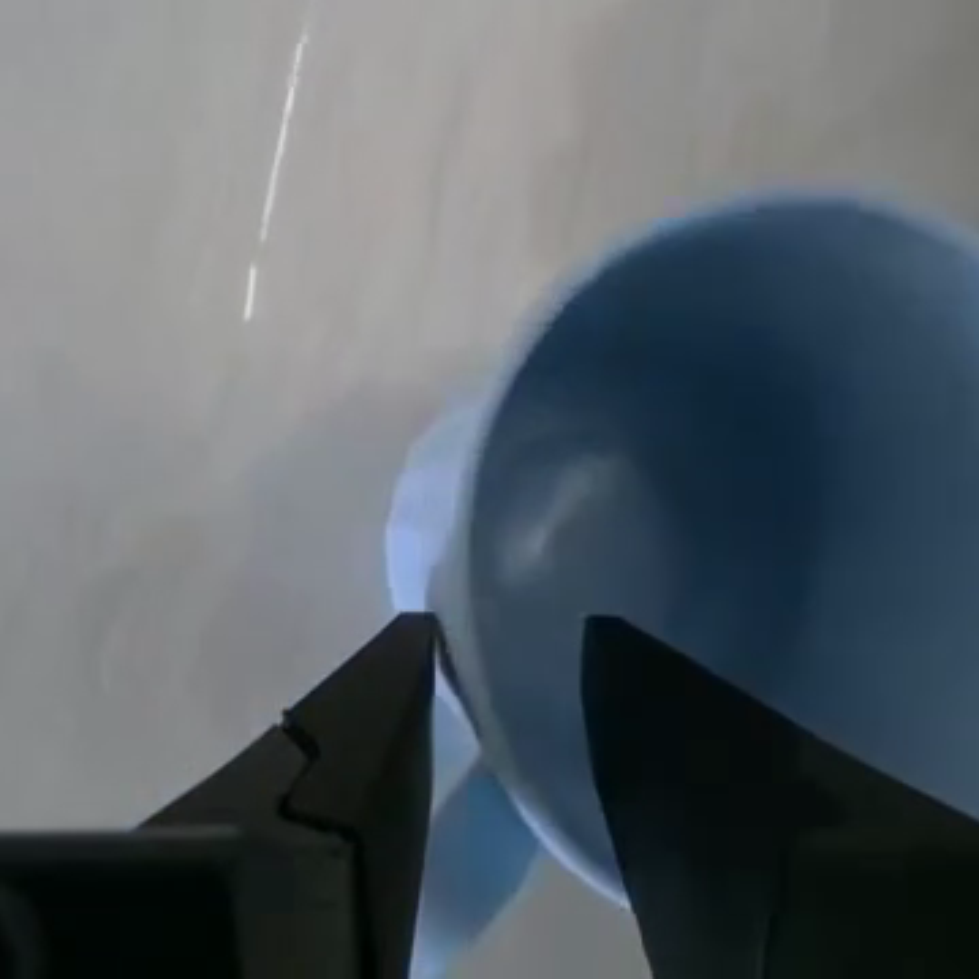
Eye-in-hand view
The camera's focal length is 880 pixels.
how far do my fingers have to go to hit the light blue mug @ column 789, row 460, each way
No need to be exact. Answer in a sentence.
Using the gripper's own axes, the move from the fingertips to the light blue mug @ column 789, row 460 is 51 millimeters right, 10 millimeters up and 47 millimeters forward.

